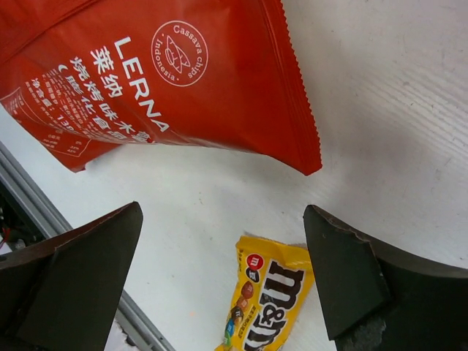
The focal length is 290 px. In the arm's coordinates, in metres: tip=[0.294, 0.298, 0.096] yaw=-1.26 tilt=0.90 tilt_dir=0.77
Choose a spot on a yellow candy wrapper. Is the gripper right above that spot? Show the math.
Yellow candy wrapper: pixel (270, 300)
Going straight down, the gripper lands at: (275, 193)
Offset right in the picture ≈ 0.007 m
Offset up in the picture ≈ -0.073 m
Picture right, in the arm's axes = (cos(yaw), sin(yaw)) = (cos(-1.26), sin(-1.26)) = (0.306, -0.952)
Picture up, in the arm's axes = (-sin(yaw), cos(yaw)) = (0.952, 0.306)
Move = offset right · picture right + offset up · picture up = 0.007 · (0.306, -0.952) + (-0.073) · (0.952, 0.306) = (-0.067, -0.029) m
Target = tip + move = (0.294, 0.298) + (-0.067, -0.029) = (0.227, 0.269) m
Length of the move = √((-0.067)² + (-0.029)²) = 0.073 m
Lined up (within 0.02 m)? 0.073 ≥ 0.02, so no
